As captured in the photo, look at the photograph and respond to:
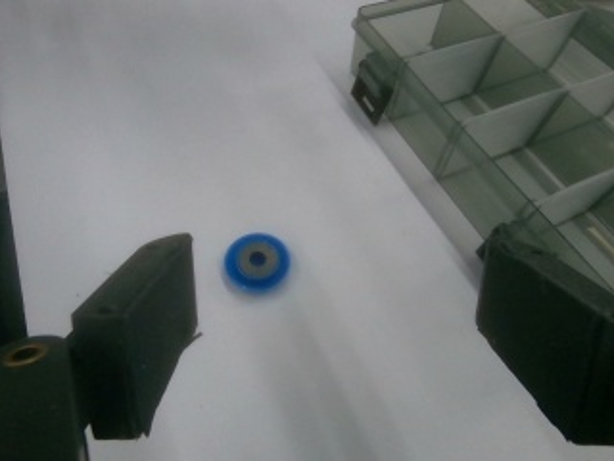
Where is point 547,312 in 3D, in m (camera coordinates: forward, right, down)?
(0.076, 0.043, 0.015)

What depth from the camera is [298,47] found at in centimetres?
28.0

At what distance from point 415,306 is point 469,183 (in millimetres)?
64

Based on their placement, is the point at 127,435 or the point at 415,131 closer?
the point at 127,435

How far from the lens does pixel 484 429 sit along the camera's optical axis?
0.162 meters

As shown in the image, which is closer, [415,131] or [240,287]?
[240,287]

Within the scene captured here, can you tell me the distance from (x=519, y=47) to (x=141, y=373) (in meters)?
0.269

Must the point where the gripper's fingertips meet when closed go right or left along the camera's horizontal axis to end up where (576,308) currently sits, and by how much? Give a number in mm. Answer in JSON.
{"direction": "right", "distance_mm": 38}

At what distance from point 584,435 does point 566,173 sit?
191 millimetres

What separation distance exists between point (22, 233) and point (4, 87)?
10.8cm

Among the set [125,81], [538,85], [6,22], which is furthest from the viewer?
[6,22]

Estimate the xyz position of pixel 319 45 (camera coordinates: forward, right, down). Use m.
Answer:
(0.283, 0.008, -0.126)

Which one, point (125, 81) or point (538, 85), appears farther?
point (125, 81)

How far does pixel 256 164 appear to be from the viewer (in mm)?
224

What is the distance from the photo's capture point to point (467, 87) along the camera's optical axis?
0.253 metres

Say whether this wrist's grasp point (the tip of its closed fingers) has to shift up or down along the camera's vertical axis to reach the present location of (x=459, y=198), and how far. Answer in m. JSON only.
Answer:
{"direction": "up", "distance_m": 0.023}

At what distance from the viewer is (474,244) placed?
0.681 feet

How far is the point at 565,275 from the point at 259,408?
12.1cm

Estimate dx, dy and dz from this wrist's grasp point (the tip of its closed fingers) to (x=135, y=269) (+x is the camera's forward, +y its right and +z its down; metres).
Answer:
(-0.035, -0.039, 0.001)

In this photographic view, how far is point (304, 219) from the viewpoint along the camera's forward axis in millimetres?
207

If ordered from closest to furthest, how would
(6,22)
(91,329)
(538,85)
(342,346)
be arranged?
(91,329), (342,346), (538,85), (6,22)

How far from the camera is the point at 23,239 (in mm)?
189

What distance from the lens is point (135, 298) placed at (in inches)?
2.67

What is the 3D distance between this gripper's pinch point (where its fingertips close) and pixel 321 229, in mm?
93

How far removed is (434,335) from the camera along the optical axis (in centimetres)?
18.1

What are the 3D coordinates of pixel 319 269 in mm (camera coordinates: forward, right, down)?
(193, 6, 18)
